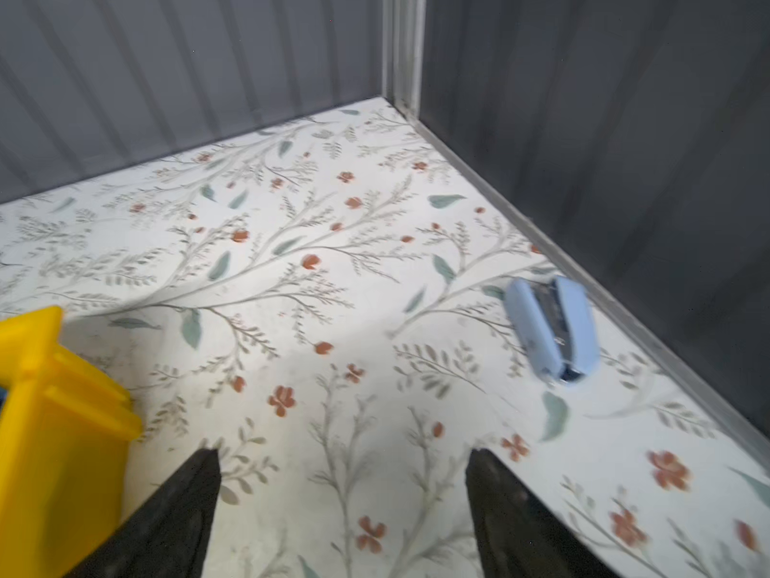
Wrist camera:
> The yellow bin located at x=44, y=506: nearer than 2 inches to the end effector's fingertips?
no
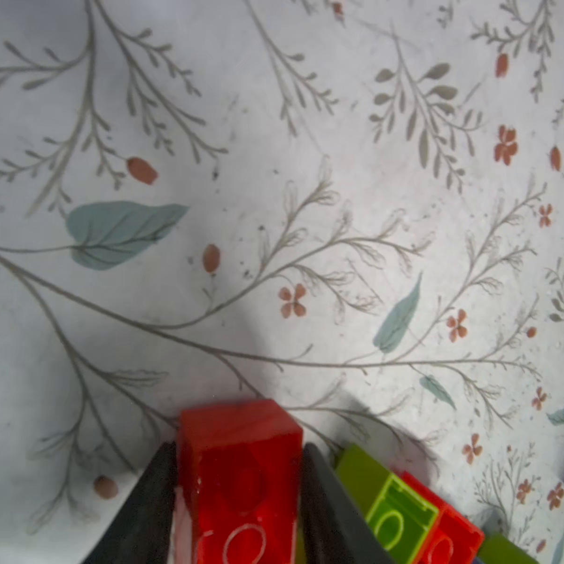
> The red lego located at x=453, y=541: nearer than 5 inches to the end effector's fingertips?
yes
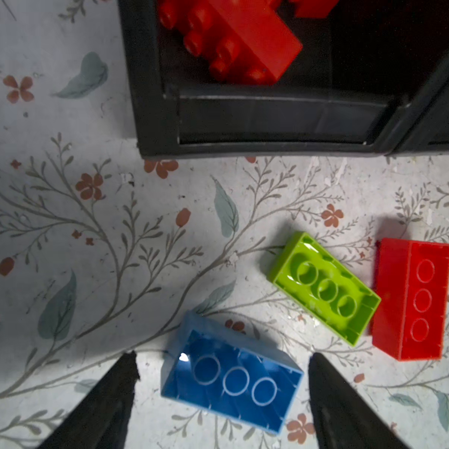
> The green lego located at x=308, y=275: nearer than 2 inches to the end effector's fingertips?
no
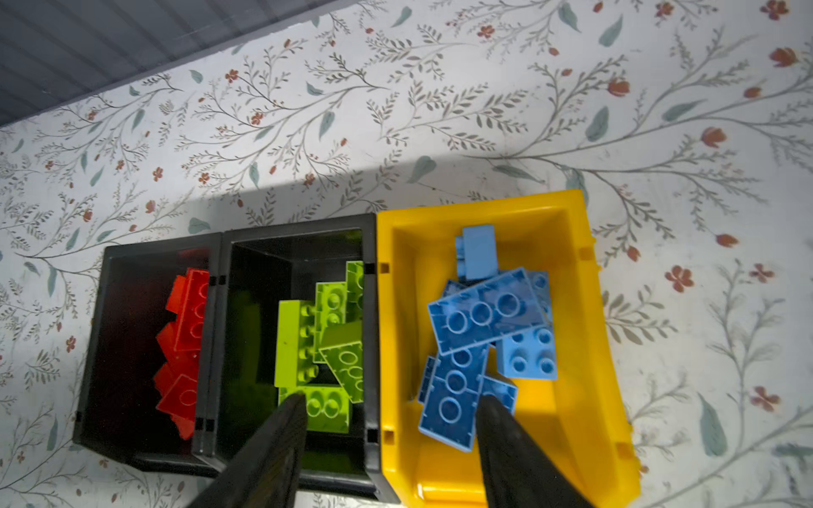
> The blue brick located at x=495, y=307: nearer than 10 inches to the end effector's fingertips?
yes
